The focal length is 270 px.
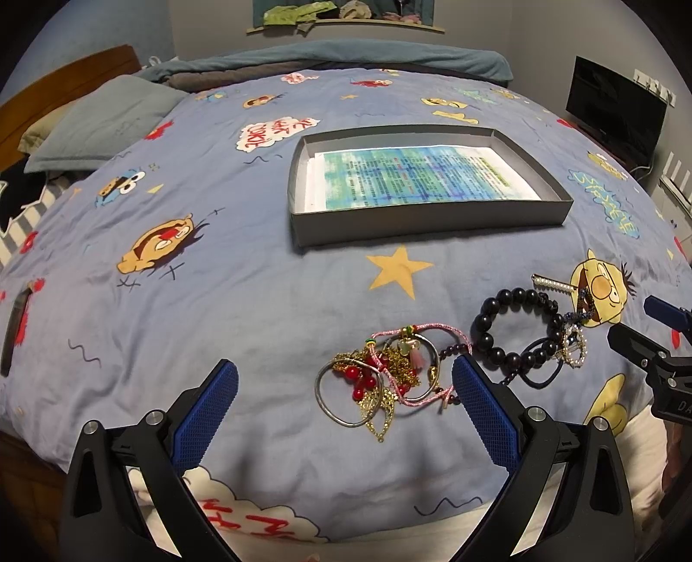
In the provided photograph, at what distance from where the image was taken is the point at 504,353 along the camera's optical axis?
17.1cm

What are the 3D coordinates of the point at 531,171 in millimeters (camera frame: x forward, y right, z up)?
(259, 239, 147)

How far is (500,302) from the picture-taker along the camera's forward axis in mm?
187

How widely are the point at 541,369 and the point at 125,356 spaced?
0.350 metres

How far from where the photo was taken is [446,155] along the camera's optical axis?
317 mm

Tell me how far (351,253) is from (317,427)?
0.449 ft

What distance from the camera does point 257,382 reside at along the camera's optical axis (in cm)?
16.6

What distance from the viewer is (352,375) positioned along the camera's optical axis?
17.3 cm

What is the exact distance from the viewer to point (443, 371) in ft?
0.596

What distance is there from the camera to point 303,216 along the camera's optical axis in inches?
7.95

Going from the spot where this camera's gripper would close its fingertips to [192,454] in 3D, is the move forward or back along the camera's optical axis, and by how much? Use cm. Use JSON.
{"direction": "back", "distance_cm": 6.9}

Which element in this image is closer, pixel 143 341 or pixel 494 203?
pixel 143 341

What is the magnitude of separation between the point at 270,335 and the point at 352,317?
0.060m

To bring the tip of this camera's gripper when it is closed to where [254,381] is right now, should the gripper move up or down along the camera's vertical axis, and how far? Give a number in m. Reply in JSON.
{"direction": "down", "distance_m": 0.031}

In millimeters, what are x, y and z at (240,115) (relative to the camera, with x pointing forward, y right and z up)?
(504, -252, 407)

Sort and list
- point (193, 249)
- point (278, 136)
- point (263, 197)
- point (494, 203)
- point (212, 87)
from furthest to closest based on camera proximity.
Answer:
point (212, 87), point (278, 136), point (263, 197), point (193, 249), point (494, 203)

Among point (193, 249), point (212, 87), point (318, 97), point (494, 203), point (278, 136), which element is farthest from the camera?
point (212, 87)

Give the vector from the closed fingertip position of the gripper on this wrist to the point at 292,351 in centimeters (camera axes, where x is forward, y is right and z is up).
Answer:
(4.6, -3.6, -1.0)

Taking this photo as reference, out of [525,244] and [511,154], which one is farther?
[511,154]

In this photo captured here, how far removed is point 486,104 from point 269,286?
30.47 inches

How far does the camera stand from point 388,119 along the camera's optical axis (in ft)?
1.363

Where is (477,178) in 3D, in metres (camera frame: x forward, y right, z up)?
(0.281, 0.162, 0.132)

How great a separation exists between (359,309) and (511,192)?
0.792 feet

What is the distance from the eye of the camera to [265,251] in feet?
0.745

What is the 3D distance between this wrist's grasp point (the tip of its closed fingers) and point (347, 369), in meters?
0.050

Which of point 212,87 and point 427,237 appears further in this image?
point 212,87

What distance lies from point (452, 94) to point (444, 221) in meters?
0.685
